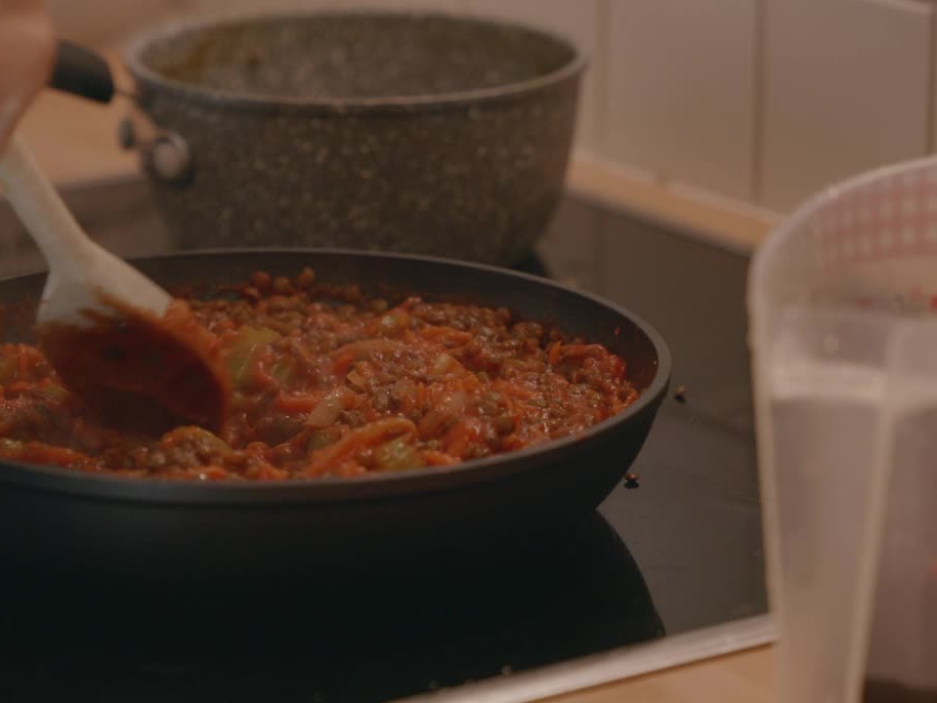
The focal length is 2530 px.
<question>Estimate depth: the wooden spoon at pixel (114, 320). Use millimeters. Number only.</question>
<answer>888</answer>
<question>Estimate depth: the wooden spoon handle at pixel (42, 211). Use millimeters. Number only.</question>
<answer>877</answer>
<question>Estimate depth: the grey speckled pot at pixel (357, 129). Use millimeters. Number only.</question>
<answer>1025</answer>
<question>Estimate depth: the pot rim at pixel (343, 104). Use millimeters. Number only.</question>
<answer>1020</answer>
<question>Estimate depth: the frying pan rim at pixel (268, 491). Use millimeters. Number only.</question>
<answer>746</answer>
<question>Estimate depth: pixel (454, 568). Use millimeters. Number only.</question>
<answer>779</answer>
